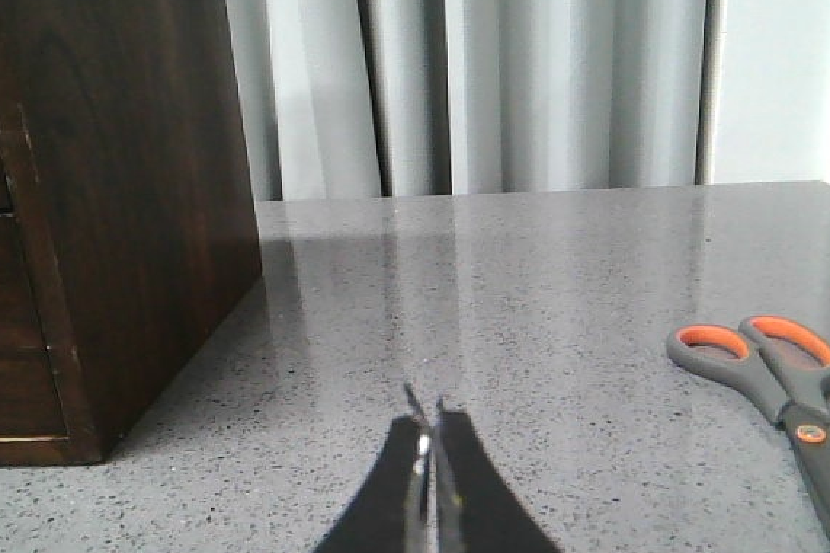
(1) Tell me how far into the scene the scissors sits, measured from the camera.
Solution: 31.2 cm.
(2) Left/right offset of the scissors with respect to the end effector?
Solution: Right 15.5 cm.
